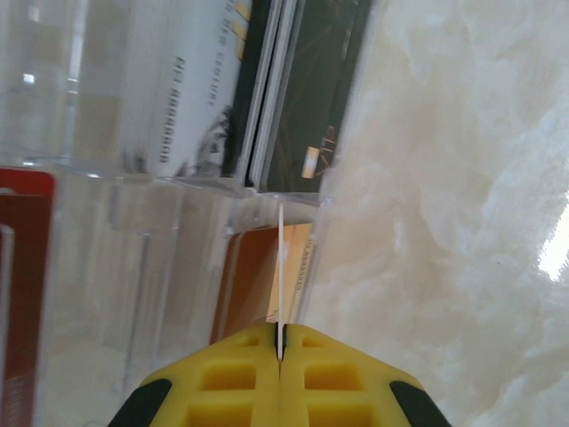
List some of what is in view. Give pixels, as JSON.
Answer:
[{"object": "thin credit card", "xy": [282, 267]}, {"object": "clear tray", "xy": [132, 223]}]

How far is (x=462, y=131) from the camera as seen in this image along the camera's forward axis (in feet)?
0.47

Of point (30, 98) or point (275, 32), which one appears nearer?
point (275, 32)

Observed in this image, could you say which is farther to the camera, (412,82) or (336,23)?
(412,82)

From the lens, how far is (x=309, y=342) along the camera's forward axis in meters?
0.08

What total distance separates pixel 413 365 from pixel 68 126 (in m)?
0.20

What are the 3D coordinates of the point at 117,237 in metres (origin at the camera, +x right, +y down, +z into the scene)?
(-0.078, 0.010, 0.170)

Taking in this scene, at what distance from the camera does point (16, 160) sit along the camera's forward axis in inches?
6.71

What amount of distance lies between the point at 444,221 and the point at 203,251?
0.356 ft

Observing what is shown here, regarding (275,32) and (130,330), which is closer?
(275,32)

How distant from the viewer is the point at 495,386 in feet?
0.51

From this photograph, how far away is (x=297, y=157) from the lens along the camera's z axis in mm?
116

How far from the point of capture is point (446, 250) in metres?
0.15

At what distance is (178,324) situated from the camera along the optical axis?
0.17 m

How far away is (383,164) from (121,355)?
0.16 metres

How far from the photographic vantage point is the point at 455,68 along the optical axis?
5.47 inches

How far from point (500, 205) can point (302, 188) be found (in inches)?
3.38

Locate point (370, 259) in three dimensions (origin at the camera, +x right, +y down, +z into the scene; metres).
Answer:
(0.040, 0.019, 0.155)
